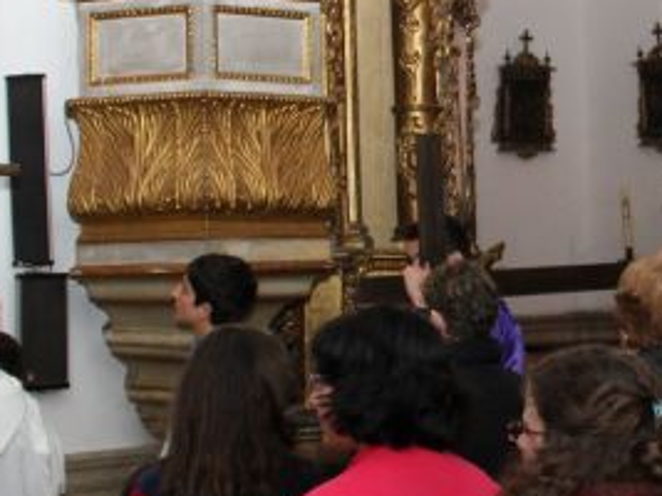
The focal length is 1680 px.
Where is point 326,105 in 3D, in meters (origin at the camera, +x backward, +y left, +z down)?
(-7.51, 0.02, -0.64)

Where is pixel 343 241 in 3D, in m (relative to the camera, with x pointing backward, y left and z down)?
(-8.82, -0.07, -0.03)

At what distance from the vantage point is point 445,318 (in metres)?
4.81

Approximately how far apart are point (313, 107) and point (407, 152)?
1.90 m

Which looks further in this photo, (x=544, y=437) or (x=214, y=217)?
(x=214, y=217)

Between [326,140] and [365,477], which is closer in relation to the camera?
[365,477]

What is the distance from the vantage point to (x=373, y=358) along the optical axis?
282cm

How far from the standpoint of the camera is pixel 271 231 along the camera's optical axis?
732cm

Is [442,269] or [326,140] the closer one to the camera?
[442,269]

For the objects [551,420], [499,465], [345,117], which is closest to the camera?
[551,420]

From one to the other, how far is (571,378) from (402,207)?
6827mm

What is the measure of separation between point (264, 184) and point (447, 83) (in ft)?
9.76

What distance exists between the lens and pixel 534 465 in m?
2.46

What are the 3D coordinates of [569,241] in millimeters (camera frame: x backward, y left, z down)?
(-16423, -2342, -60)

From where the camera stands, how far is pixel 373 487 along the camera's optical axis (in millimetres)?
2747

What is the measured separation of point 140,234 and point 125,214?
0.37 ft

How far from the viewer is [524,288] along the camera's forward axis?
14.5 meters

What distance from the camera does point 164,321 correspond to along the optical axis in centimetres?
755

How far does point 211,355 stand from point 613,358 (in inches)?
31.7

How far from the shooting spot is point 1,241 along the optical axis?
25.6 feet

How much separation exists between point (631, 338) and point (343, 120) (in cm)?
498

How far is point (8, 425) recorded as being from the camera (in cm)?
449

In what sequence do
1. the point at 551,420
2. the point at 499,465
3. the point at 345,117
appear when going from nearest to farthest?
the point at 551,420, the point at 499,465, the point at 345,117
